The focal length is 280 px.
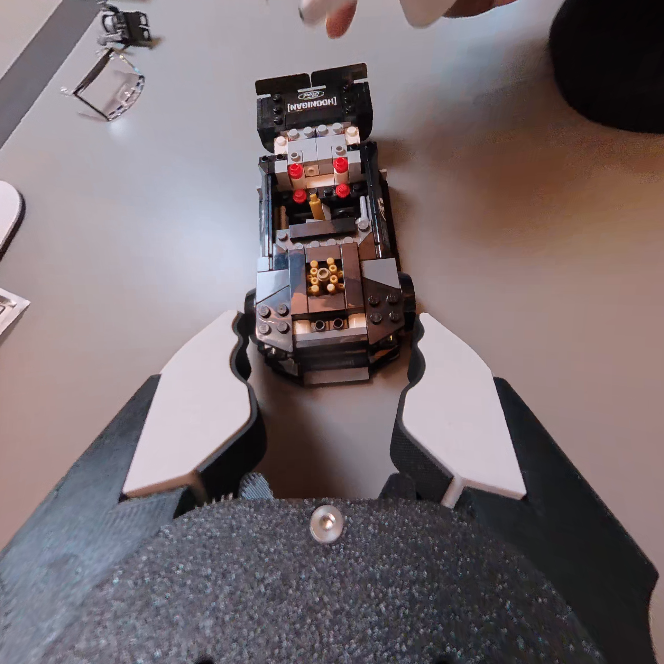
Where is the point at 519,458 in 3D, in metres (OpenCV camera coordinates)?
(0.044, 0.029, 0.065)

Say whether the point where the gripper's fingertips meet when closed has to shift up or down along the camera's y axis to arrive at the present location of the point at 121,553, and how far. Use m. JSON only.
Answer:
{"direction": "down", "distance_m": 0.047}

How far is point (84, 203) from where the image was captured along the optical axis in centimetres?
18.7

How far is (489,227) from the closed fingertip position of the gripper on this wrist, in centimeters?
10.2

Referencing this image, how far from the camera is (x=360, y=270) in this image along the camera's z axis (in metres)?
0.125

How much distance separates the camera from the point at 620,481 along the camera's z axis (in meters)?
0.118

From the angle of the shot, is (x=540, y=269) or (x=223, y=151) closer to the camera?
(x=540, y=269)

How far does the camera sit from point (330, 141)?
0.489ft

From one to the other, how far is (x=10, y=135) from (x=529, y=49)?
38.0 centimetres

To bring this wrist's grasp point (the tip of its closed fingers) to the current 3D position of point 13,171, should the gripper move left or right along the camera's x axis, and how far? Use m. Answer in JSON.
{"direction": "left", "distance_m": 0.228}

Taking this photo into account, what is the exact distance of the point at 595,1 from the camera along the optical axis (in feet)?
0.555

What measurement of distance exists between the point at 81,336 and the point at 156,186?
0.106 metres

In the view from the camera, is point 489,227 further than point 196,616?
Yes

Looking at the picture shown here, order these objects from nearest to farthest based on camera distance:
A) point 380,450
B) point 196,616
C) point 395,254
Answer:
point 196,616
point 380,450
point 395,254

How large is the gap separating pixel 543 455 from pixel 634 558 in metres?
0.090

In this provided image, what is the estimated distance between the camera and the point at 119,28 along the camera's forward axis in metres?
0.222

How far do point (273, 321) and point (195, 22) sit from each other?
28.4cm

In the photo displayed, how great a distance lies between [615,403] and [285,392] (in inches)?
6.00

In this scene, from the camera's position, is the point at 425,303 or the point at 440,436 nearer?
the point at 440,436

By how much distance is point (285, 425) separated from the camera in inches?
5.38

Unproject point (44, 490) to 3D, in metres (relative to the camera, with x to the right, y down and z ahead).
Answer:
(-0.142, 0.078, 0.138)

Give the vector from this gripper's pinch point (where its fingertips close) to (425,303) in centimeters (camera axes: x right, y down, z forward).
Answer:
(5.1, -0.6, 0.4)

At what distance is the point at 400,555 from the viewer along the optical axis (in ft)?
0.149

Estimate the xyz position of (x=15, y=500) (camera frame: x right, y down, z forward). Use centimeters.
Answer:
(-15.6, 8.3, 13.8)

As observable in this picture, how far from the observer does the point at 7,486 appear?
140mm

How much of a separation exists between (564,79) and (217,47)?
0.811 feet

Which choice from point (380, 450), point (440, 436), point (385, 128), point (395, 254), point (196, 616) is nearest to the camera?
point (196, 616)
